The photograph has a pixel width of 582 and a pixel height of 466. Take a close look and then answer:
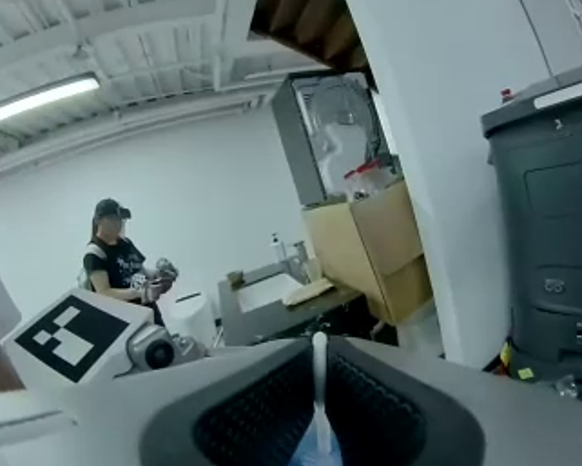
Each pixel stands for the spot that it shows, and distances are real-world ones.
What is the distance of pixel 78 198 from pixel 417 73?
3.64 m

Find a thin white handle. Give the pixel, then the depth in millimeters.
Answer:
(320,383), 106 millimeters

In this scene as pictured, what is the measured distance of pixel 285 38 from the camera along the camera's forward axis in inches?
77.58

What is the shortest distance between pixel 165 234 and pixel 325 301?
8.768 ft

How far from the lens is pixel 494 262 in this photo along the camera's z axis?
0.85 m

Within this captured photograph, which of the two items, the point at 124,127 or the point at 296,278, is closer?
the point at 296,278

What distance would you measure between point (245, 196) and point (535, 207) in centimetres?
302.2

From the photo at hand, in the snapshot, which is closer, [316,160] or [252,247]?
[316,160]

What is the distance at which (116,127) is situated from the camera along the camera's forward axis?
272.0 centimetres

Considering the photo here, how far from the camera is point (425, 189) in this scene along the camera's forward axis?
756 millimetres

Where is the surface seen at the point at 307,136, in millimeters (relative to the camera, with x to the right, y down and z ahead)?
(88, -558, 1534)

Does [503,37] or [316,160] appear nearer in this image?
[503,37]

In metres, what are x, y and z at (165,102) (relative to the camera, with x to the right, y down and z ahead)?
(-1.436, -1.430, 2.798)

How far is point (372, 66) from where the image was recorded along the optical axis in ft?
2.46

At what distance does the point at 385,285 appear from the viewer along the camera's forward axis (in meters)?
0.87

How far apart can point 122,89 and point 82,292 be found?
3.16 meters

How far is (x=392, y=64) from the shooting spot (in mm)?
691

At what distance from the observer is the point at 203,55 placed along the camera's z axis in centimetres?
229.9
